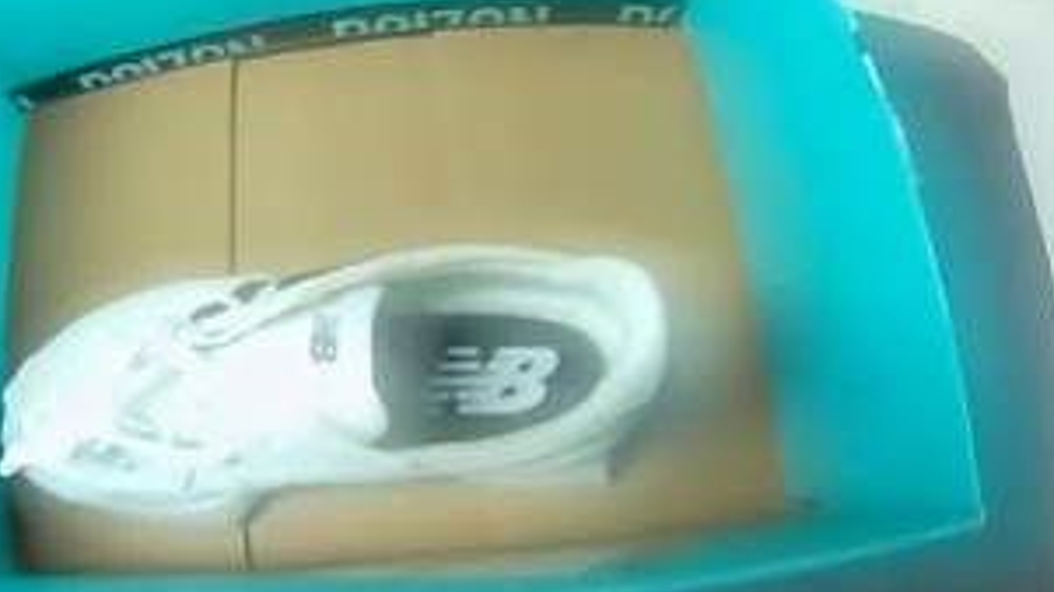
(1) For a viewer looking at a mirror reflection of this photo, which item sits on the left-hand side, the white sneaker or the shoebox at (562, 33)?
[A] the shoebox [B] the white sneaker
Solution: A
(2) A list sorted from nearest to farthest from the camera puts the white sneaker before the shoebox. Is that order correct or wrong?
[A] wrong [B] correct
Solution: B
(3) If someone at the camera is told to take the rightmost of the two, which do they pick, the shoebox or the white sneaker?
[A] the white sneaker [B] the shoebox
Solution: B
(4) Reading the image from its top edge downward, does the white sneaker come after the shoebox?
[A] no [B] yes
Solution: B
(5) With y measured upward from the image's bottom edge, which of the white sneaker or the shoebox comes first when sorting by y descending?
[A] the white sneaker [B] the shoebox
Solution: B
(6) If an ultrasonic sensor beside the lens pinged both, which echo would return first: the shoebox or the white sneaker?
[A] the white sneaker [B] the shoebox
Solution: A
